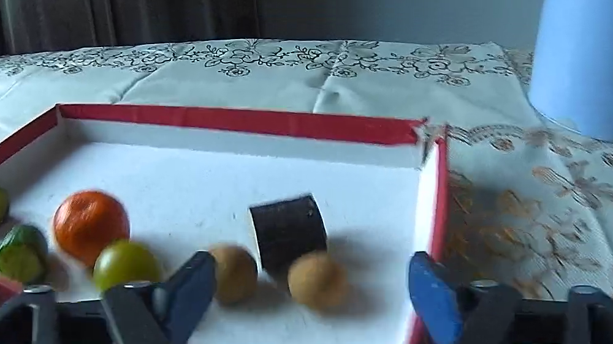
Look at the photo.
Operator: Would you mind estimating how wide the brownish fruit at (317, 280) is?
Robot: Roughly 2.6cm
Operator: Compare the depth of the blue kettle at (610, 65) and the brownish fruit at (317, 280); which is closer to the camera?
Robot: The brownish fruit
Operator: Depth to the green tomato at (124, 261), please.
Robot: Roughly 19.3cm
